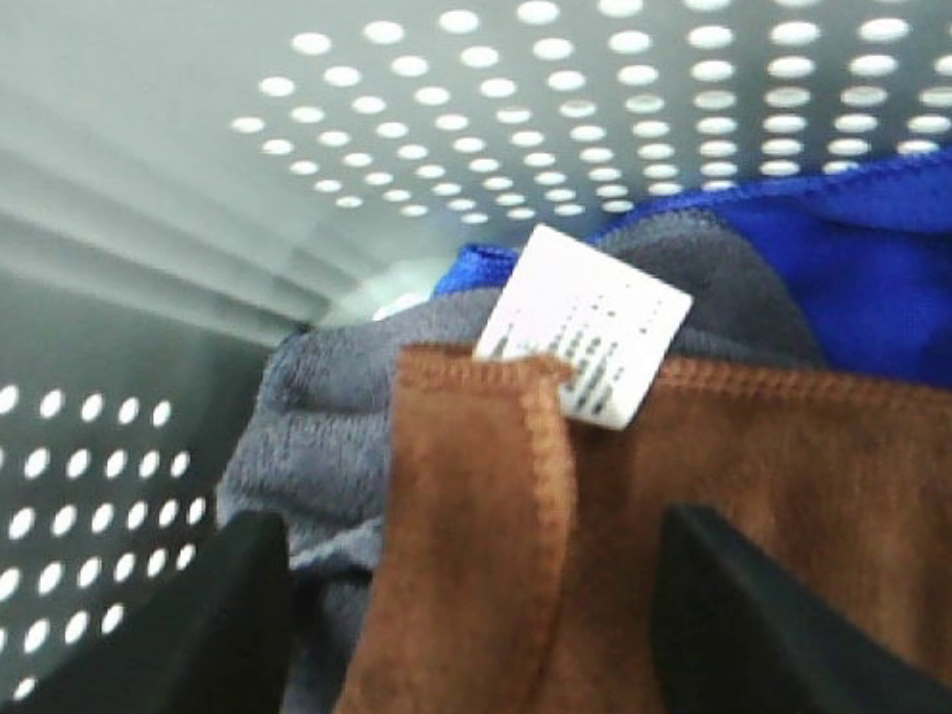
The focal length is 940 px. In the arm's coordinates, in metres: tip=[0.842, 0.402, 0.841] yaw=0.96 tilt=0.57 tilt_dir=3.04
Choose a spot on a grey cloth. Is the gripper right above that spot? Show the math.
Grey cloth: at (309, 438)
Going straight down, the gripper lands at: (482, 570)
Gap right in the image ≈ -0.046 m
Gap up in the image ≈ 0.017 m
Image right, in the arm's axes = (cos(yaw), sin(yaw)) = (cos(0.96), sin(0.96)) = (0.574, 0.819)
Image up, in the arm's axes = (-sin(yaw), cos(yaw)) = (-0.819, 0.574)
Move = gap right × image right + gap up × image up = -0.046 × (0.574, 0.819) + 0.017 × (-0.819, 0.574) = (-0.040, -0.028) m
Goal = tip + move = (0.842, 0.402) + (-0.040, -0.028) = (0.802, 0.374) m
Length of the move = √((-0.040)² + (-0.028)²) = 0.049 m
Lined up (within 0.02 m)? 0.049 ≥ 0.02, so no
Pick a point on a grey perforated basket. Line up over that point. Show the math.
Grey perforated basket: at (665, 66)
Going straight down, the gripper lands at: (482, 570)
Gap right in the image ≈ 0.024 m
Gap up in the image ≈ 0.068 m
Image right, in the arm's axes = (cos(yaw), sin(yaw)) = (cos(0.96), sin(0.96)) = (0.574, 0.819)
Image up, in the arm's axes = (-sin(yaw), cos(yaw)) = (-0.819, 0.574)
Move = gap right × image right + gap up × image up = 0.024 × (0.574, 0.819) + 0.068 × (-0.819, 0.574) = (-0.042, 0.059) m
Goal = tip + move = (0.842, 0.402) + (-0.042, 0.059) = (0.800, 0.461) m
Length of the move = √((-0.042)² + 0.059²) = 0.072 m
Lined up before moving (within 0.02 m)? 0.072 ≥ 0.02, so no
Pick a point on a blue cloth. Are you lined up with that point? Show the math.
Blue cloth: at (933, 263)
Going straight down, the gripper lands at: (482, 570)
Gap right in the image ≈ 0.064 m
Gap up in the image ≈ 0.048 m
Image right, in the arm's axes = (cos(yaw), sin(yaw)) = (cos(0.96), sin(0.96)) = (0.574, 0.819)
Image up, in the arm's axes = (-sin(yaw), cos(yaw)) = (-0.819, 0.574)
Move = gap right × image right + gap up × image up = 0.064 × (0.574, 0.819) + 0.048 × (-0.819, 0.574) = (-0.003, 0.080) m
Goal = tip + move = (0.842, 0.402) + (-0.003, 0.080) = (0.839, 0.482) m
Length of the move = √((-0.003)² + 0.080²) = 0.080 m
Lined up (within 0.02 m)? 0.080 ≥ 0.02, so no
